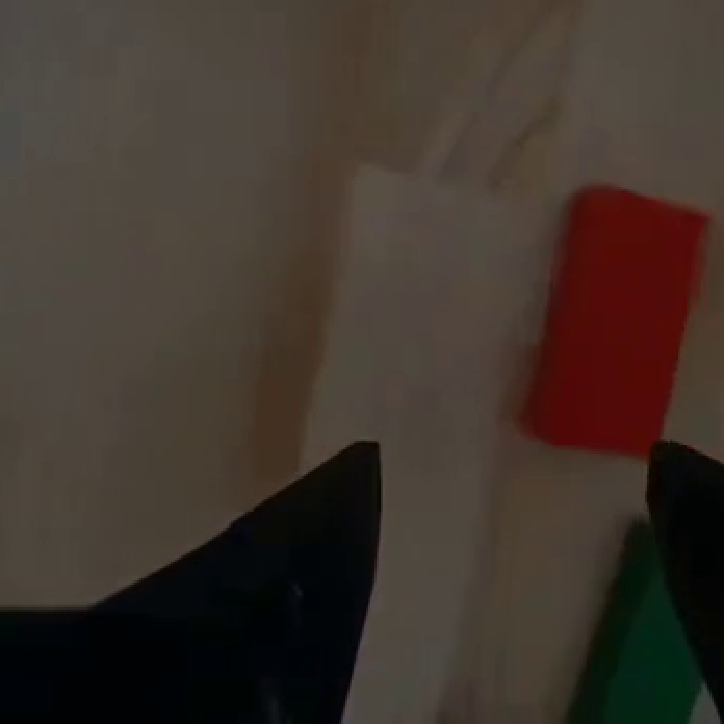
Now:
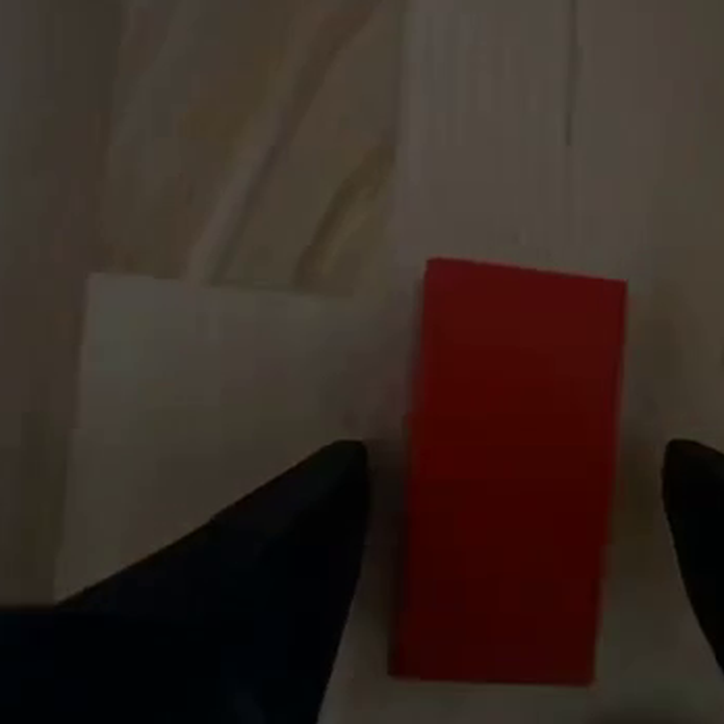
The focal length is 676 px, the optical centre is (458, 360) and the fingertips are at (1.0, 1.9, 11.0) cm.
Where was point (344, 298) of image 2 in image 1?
[520, 203]
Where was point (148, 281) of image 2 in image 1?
[398, 179]
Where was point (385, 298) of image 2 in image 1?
[545, 206]
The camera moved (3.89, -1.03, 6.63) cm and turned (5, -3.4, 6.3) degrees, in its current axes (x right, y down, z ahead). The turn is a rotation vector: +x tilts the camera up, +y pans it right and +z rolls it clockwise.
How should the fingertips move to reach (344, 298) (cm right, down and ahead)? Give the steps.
Match in image 1: (520, 203)
Lens distortion: small
Corrected for the turn = (520, 203) rotated by (-5, 3.4, -6.3) degrees = (545, 255)
Parallax in x = 545 - 344 = 201 px
Pixels from centre = 545 - 458 = 87 px
Depth = (focal length * move right - pixels from centre * move ahead) / parallax = (676 * 3.89 - 87 * 6.63) / 201 = (2629.64 - 576.81) / 201 = 2052.83 / 201 = 10.2 cm
Right of the camera = (x - centre x) * depth / focal length = (344 - 458) * 10.2 / 676 = -1.7 cm
Down from the camera = (y - centre y) * depth / focal length = (298 - 360) * 10.2 / 676 = -0.9 cm
Offset = (right, down, depth) - fingertips = (-1.7, -0.9, 10.2) - (1.0, 1.9, 11.0) = (-2.7, -2.8, -0.8) cm
Would closing now pinch that exact spot? no
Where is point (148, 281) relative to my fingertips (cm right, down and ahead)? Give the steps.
Match in image 1: (398, 179)
Lens distortion: small
Corrected for the turn = (398, 179) rotated by (-5, 3.4, -6.3) degrees = (423, 247)
Parallax in x = 423 - 148 = 275 px
Pixels from centre = 423 - 458 = -35 px
Depth = (focal length * move right - pixels from centre * move ahead) / parallax = (676 * 3.89 - (-35) * 6.63) / 275 = (2629.64 - (-232.05)) / 275 = 2861.69 / 275 = 10.4 cm
Right of the camera = (x - centre x) * depth / focal length = (148 - 458) * 10.4 / 676 = -4.8 cm
Down from the camera = (y - centre y) * depth / focal length = (281 - 360) * 10.4 / 676 = -1.2 cm
Offset = (right, down, depth) - fingertips = (-4.8, -1.2, 10.4) - (1.0, 1.9, 11.0) = (-5.8, -3.1, -0.6) cm
Would closing now pinch that exact spot? no
